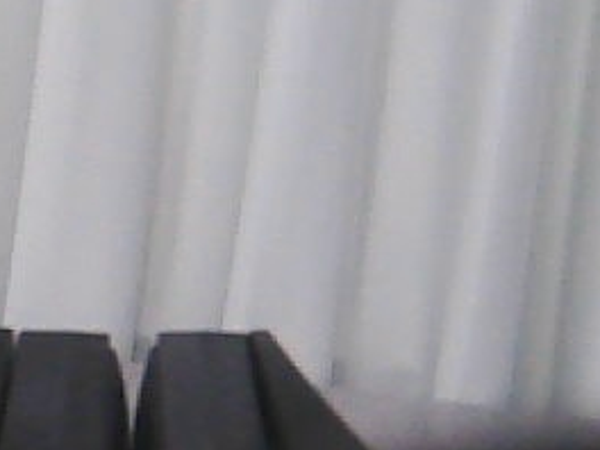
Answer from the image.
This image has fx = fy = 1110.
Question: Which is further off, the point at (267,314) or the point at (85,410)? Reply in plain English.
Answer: Between the point at (267,314) and the point at (85,410), the one lying at greater depth is the point at (267,314).

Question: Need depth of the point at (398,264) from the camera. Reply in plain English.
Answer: The range from the camera to the point at (398,264) is 31.1 inches.

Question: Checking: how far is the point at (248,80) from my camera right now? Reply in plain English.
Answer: The range from the camera to the point at (248,80) is 29.5 inches.

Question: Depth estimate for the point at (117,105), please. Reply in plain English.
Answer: Relative to the camera, the point at (117,105) sits at a depth of 28.8 inches.

